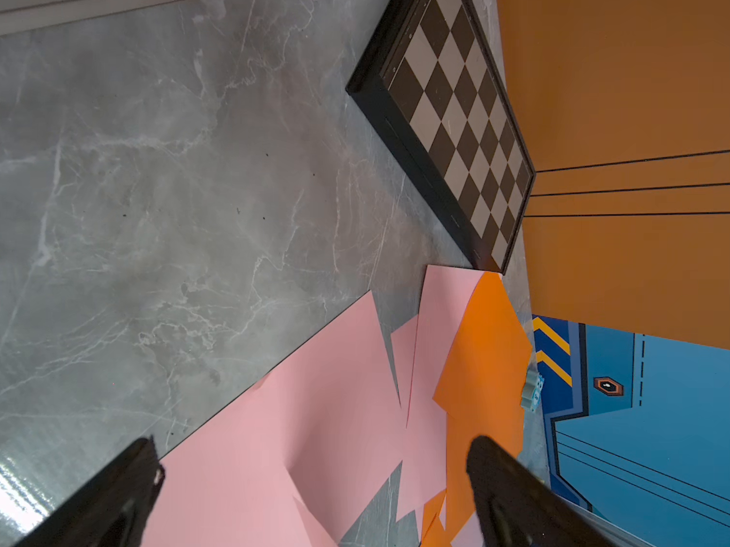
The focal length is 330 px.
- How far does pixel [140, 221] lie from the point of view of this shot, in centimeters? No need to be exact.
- 18 cm
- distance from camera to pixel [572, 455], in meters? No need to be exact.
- 0.86 m
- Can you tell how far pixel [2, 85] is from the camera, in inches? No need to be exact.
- 5 in
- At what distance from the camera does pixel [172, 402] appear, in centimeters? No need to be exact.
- 20 cm
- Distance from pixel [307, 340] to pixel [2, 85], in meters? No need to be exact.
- 0.24 m
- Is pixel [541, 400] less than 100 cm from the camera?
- yes
